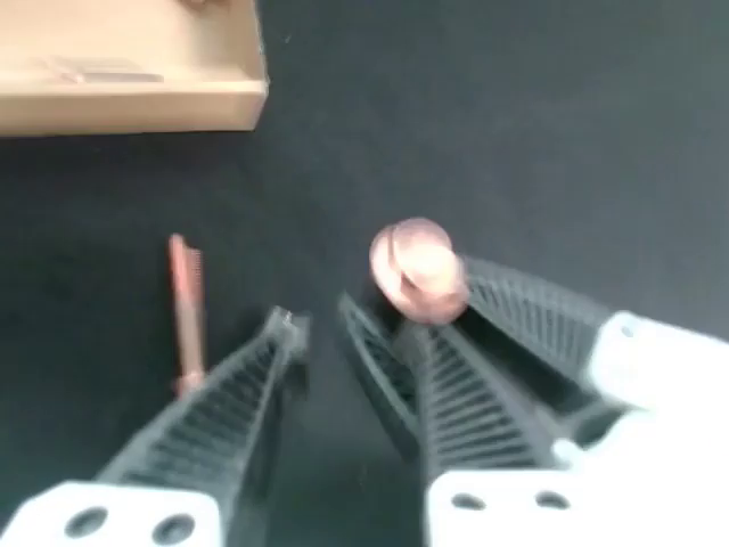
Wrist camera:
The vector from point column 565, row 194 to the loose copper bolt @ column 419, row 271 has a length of 19.0 cm.
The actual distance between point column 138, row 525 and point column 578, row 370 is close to 9.4 cm.
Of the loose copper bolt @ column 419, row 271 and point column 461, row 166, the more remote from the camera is point column 461, row 166.
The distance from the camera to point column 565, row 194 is 26.7 cm.
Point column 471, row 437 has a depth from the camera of 8.8 cm.
